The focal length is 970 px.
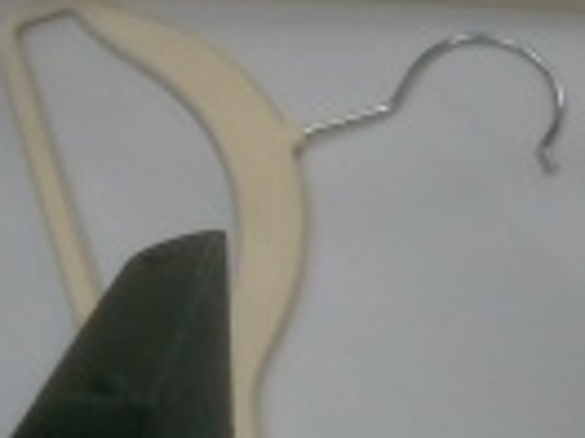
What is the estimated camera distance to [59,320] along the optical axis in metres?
0.263

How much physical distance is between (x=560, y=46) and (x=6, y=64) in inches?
6.67

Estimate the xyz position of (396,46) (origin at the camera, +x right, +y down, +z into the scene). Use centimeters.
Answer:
(3.3, -5.3, 29.7)

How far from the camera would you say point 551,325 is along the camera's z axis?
0.831 feet

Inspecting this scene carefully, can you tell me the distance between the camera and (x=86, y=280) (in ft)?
0.873

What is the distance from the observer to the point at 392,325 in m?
0.256

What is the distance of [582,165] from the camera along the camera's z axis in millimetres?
274

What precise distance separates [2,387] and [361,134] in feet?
0.397

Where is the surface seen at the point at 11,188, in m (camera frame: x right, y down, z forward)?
(-0.080, -0.009, 0.284)

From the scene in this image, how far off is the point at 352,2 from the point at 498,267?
10.0 cm

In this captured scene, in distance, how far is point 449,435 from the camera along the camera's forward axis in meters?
0.242

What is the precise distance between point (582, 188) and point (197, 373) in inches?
8.19

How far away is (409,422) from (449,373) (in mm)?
17

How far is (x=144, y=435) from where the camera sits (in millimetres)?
72

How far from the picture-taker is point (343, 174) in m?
0.278

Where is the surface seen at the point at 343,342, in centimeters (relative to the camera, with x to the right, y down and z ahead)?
(1.4, 3.3, 25.5)

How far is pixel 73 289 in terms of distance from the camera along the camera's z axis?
26.5 cm
